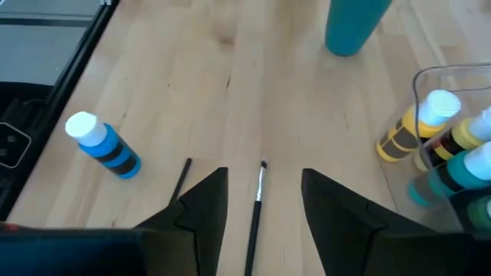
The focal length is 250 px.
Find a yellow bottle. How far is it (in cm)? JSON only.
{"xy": [440, 104], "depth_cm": 22.0}
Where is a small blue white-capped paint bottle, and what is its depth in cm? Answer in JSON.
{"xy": [101, 142], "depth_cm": 23.5}
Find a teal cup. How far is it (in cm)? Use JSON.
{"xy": [355, 15], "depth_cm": 32.4}
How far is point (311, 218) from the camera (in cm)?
9.4
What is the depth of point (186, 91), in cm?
36.3
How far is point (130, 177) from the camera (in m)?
0.298
